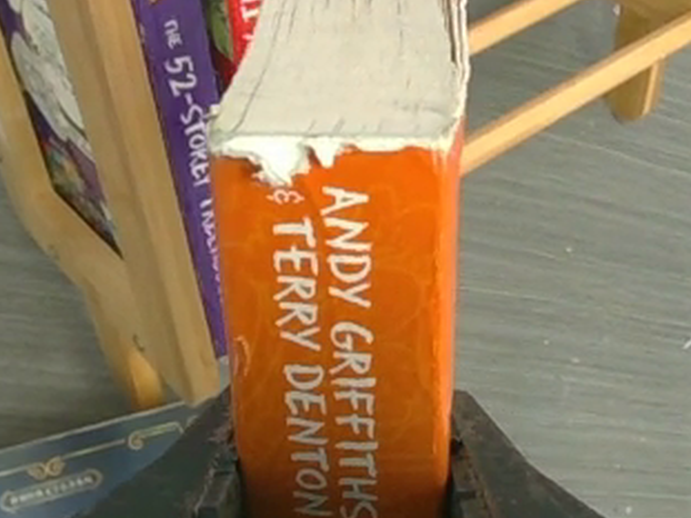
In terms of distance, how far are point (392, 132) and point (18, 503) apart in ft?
1.092

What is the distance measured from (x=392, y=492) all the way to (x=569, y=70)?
51.4cm

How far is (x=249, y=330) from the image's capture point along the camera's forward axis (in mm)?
95

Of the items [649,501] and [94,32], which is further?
[649,501]

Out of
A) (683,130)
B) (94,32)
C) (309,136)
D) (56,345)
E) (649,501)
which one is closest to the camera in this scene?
(309,136)

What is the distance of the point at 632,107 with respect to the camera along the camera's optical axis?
22.59 inches

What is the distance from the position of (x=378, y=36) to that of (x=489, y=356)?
433mm

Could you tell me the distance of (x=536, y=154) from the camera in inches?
22.03

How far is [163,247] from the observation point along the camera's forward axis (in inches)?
11.43

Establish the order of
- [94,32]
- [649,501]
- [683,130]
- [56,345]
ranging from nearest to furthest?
[94,32], [56,345], [649,501], [683,130]

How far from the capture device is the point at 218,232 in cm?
9.0

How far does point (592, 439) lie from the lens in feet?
1.775

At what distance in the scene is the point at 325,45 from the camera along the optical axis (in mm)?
102

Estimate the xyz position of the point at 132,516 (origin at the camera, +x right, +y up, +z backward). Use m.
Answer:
(-0.020, -0.025, -0.091)

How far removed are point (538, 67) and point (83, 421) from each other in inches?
12.96

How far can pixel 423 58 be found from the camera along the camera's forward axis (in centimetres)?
9.9

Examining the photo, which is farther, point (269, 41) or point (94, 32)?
point (94, 32)

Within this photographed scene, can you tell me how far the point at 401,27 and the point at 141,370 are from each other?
1.043ft

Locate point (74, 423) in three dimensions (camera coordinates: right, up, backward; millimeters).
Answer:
(-121, -73, -427)

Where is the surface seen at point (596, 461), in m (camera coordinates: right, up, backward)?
(0.143, -0.115, -0.540)

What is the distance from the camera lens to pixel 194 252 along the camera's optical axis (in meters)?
0.303

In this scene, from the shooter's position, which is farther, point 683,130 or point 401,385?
point 683,130

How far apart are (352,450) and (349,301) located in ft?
0.059
